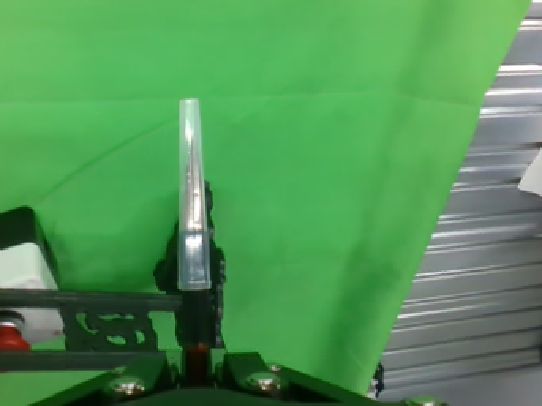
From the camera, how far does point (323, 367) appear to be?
2.470 feet

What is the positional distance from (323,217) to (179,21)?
0.766ft

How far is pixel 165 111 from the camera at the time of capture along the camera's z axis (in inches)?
18.58

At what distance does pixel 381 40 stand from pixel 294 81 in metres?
0.064

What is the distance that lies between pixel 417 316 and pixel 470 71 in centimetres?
32.0

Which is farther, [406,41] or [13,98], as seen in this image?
[406,41]

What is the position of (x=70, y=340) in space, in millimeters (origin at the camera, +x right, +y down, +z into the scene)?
(-125, 86, 440)

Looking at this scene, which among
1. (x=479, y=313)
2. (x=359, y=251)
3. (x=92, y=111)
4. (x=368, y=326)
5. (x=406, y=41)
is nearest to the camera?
(x=92, y=111)

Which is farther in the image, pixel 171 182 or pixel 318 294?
pixel 318 294

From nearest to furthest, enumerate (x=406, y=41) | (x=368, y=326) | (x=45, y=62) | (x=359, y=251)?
(x=45, y=62), (x=406, y=41), (x=359, y=251), (x=368, y=326)

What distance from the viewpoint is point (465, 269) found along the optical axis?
72.6 cm

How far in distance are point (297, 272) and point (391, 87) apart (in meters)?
0.201

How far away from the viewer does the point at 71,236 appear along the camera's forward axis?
524mm

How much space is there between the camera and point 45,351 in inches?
16.68

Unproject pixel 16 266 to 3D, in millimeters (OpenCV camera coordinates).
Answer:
(-166, 41, 456)

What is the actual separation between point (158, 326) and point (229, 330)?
0.484 ft

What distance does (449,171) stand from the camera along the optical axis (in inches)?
22.67

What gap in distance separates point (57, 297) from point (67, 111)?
0.396 feet

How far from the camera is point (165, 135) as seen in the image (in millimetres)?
486

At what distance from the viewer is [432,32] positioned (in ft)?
1.618

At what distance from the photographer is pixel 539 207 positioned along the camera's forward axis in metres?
0.690

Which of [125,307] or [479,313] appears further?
[479,313]

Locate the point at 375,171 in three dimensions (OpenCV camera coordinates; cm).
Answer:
(8.2, -2.5, 57.5)
